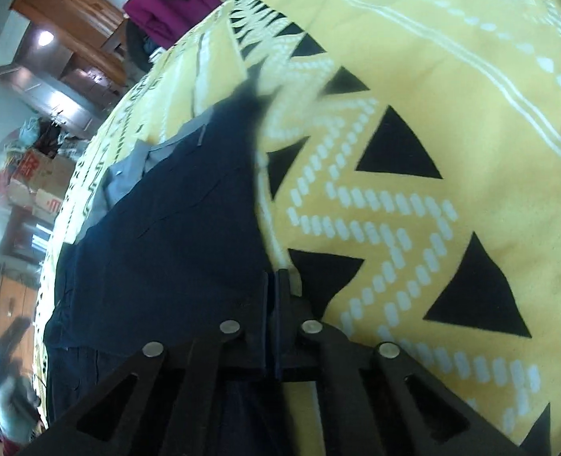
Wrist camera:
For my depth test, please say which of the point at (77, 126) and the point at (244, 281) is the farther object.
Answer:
point at (77, 126)
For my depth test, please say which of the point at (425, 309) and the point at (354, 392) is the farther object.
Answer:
point at (425, 309)
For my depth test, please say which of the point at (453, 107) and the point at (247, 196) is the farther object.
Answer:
point at (247, 196)
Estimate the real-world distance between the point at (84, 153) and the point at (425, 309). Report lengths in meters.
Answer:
1.490
